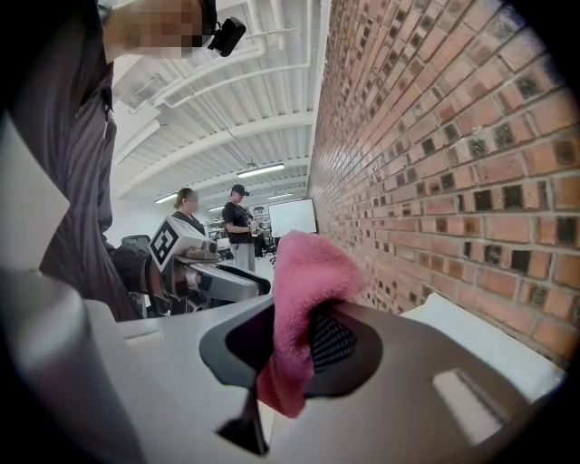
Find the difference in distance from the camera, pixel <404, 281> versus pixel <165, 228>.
0.331 metres

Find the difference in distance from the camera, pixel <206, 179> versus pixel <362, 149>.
3.152 metres

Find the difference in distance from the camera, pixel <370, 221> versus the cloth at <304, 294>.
0.707 metres

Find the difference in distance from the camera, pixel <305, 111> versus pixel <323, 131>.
0.428 metres

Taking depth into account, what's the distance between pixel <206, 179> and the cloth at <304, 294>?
4.944 metres

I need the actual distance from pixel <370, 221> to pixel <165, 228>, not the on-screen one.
0.909 metres

